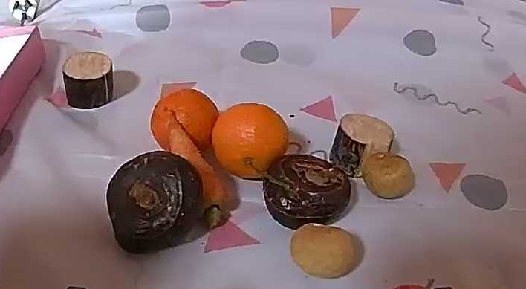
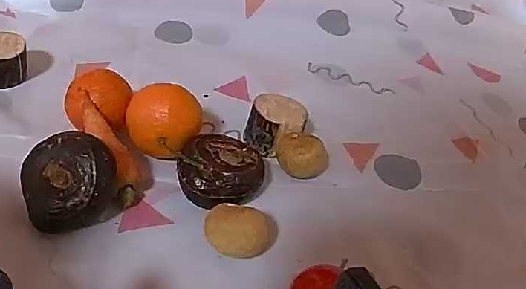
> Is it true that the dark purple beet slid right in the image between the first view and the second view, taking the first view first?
no
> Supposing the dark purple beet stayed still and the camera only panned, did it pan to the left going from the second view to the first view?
yes
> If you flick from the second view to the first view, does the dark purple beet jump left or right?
right
